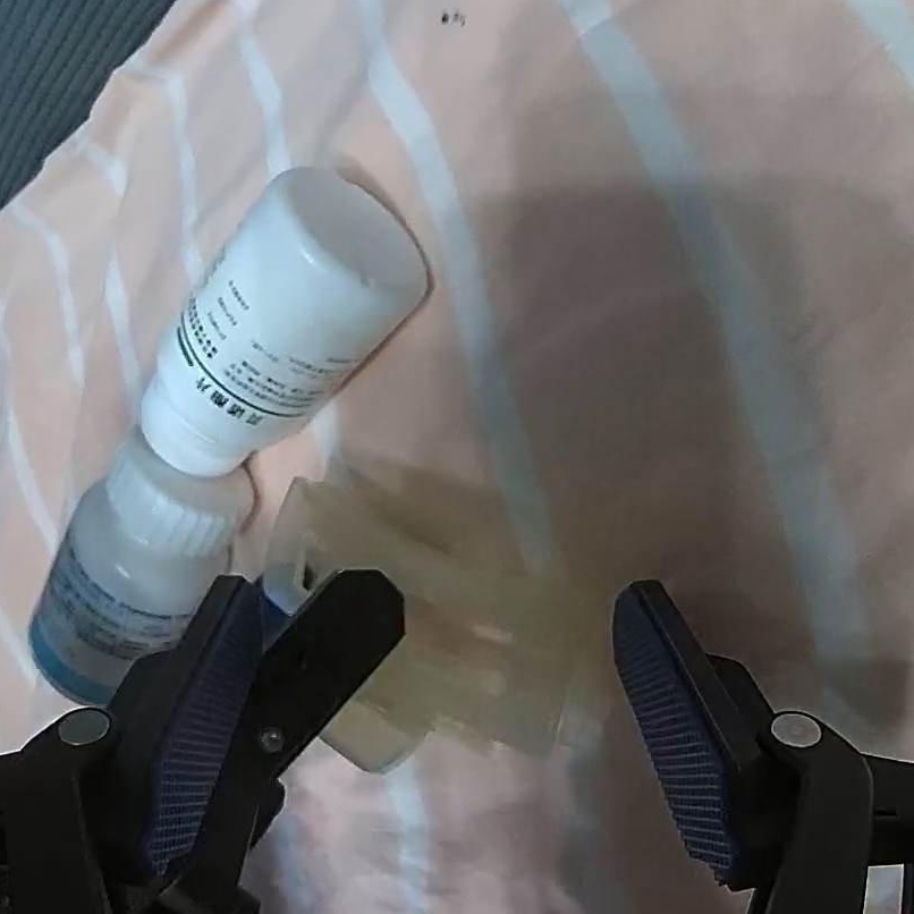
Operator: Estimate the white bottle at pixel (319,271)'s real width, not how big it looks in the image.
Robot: Around 3.7cm.
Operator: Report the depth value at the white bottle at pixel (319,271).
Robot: Around 12.7cm.
